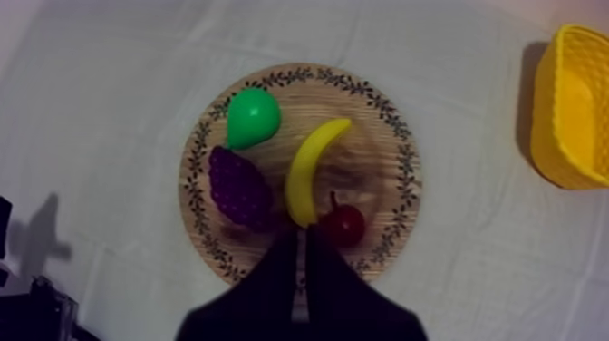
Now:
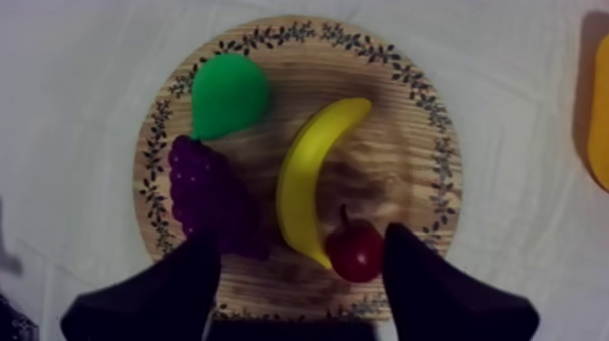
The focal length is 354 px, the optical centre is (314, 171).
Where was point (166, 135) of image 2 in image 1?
[206, 146]
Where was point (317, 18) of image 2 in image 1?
[314, 65]
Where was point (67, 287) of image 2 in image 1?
[111, 267]
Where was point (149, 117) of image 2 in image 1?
[193, 133]
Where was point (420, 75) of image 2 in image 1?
[387, 101]
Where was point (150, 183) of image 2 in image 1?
[193, 180]
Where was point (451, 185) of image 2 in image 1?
[413, 178]
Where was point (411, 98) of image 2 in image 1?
[381, 117]
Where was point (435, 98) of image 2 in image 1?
[398, 117]
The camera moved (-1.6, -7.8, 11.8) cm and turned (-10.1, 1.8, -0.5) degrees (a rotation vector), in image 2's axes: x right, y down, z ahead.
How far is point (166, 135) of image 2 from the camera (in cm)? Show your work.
In image 1: (206, 146)
Lens distortion: too large to triangulate
Depth ≈ 31.0 cm
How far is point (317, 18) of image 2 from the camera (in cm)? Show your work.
In image 1: (314, 65)
Lens distortion: too large to triangulate
Depth ≈ 30.5 cm
